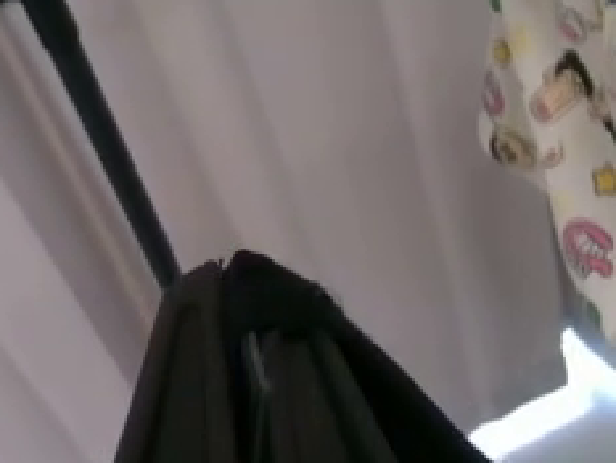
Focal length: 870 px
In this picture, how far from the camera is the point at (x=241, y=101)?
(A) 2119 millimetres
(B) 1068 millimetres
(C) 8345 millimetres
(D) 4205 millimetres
B
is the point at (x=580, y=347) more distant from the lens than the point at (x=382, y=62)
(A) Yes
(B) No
A
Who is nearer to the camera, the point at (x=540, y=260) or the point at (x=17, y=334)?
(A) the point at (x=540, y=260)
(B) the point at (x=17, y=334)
B
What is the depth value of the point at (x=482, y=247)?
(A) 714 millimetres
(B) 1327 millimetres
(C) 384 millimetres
B
